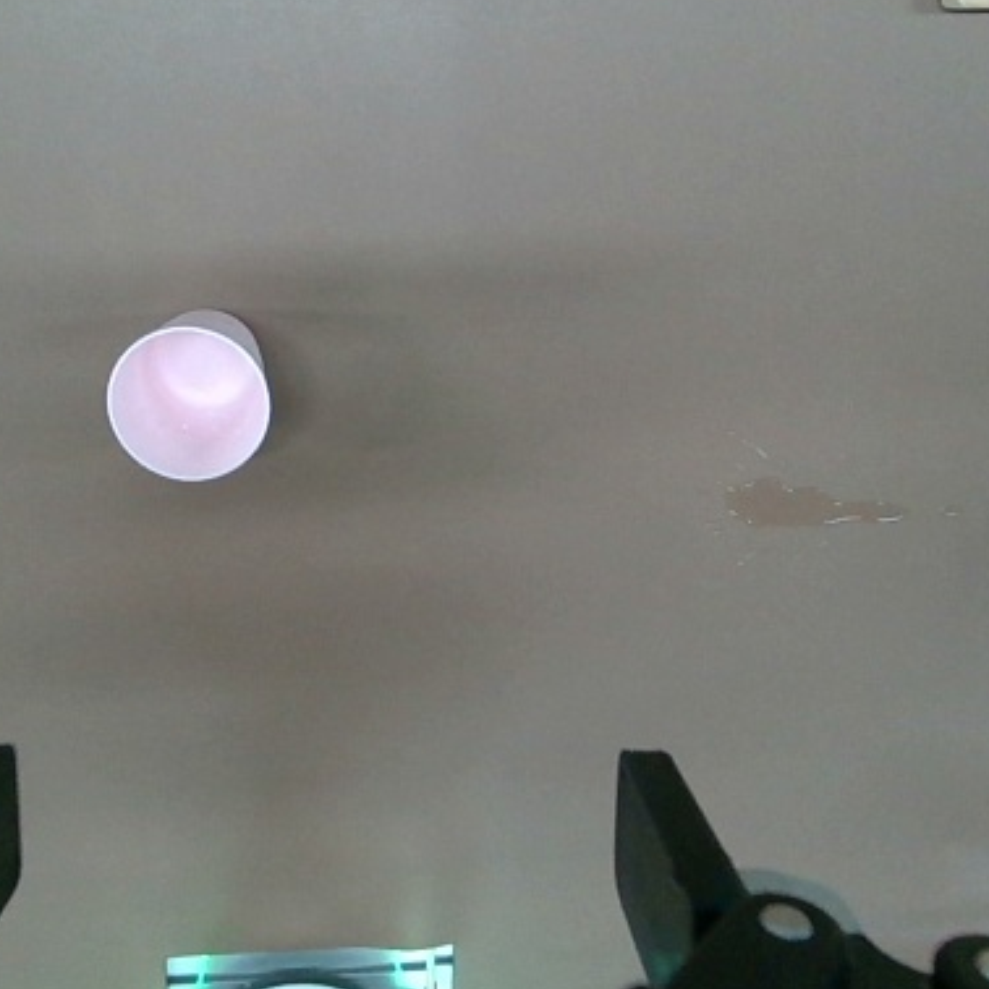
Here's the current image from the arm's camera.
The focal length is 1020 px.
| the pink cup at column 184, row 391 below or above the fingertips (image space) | Above. |
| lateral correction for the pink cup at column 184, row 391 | Left. |
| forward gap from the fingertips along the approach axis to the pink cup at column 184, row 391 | 15.3 inches. |
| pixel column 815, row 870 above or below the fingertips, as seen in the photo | Below. |
